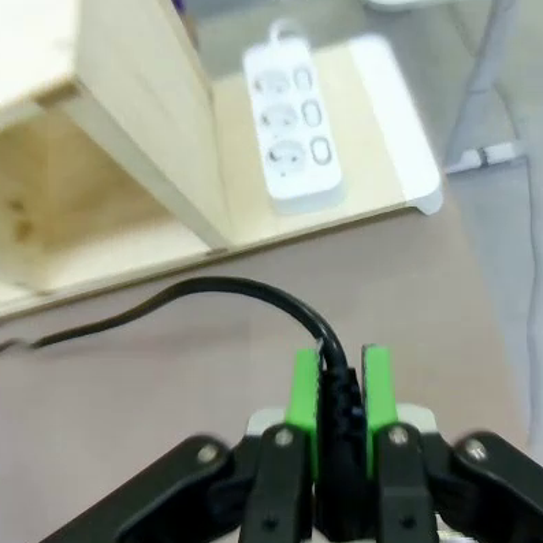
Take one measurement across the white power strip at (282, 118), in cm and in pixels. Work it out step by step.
Actual size ≈ 6.8 cm
Edges: (254, 126), (324, 108)
Size in pixels = √((324 − 254)² + (126 − 108)²) = 72 px
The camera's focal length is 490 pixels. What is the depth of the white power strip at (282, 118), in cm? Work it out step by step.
Distance from the camera = focal length × actual size / size in pixels = 490 × 6.8 / 72 = 46.3 cm
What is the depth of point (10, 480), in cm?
44.6
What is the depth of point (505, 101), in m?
1.567
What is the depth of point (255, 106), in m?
0.460
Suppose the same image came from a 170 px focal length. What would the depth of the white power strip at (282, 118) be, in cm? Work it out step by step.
Distance from the camera = focal length × actual size / size in pixels = 170 × 6.8 / 72 = 16.1 cm
